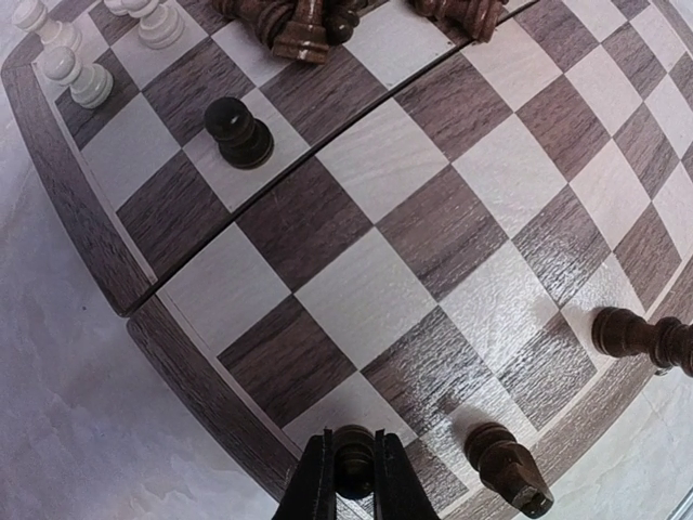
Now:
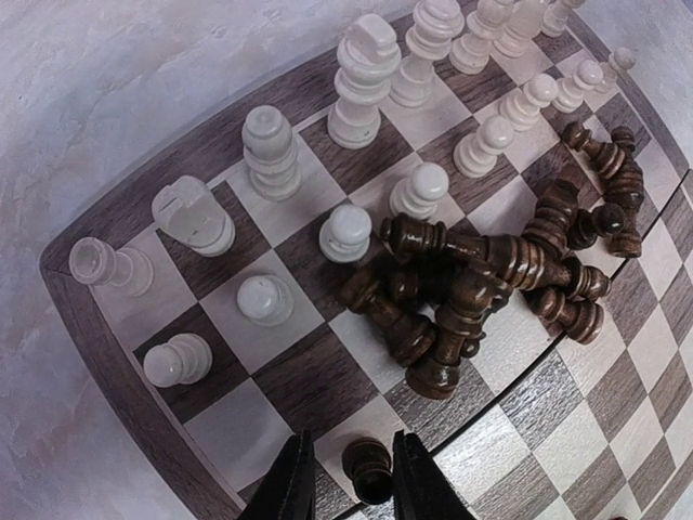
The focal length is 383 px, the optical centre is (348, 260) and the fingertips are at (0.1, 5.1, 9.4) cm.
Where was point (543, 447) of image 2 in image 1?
[466, 161]
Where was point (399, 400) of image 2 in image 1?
[276, 91]
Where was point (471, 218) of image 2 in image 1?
out of view
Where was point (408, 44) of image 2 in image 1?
out of view
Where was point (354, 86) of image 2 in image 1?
out of view
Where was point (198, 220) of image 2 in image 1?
out of view
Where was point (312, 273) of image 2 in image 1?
[201, 5]
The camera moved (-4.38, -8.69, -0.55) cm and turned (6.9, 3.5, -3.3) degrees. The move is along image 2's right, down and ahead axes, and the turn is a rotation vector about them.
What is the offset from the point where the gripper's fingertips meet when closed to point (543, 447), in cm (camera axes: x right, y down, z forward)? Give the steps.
Same point in image 1: (466, 161)
Lens distortion: too large to triangulate
Estimated depth ≈ 12.2 cm
Right of the camera ≈ 7.5 cm
Down from the camera ≈ 7.2 cm
Offset = (right, down, depth) - fingertips = (7.5, 7.2, 12.2) - (0.1, 5.1, 9.4) = (7.4, 2.1, 2.8) cm
Between the fingers? no
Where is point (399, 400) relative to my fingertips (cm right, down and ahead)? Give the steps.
Same point in image 1: (276, 91)
Lens distortion: large, but it mostly cancels out here
Without the rotation = (276, 91) rotated by (-6.9, -3.5, 3.3) degrees = (264, 138)
Parallax in y = 138 - 400 = -262 px
Pixels from centre = 138 - 260 = -122 px
Depth = (focal length × move down - pixels from centre × move ahead) / parallax = (383 × (-8.69) - (-122) × (-0.55)) / (-262) = (-3328.27 - 67.1) / (-262) = -3395.37 / (-262) = 13.0 cm
Right of the camera ≈ 1.8 cm
Down from the camera ≈ 5.0 cm
Offset = (right, down, depth) - fingertips = (1.8, 5.0, 13.0) - (0.1, 5.1, 9.4) = (1.7, -0.1, 3.6) cm
Between the fingers? no
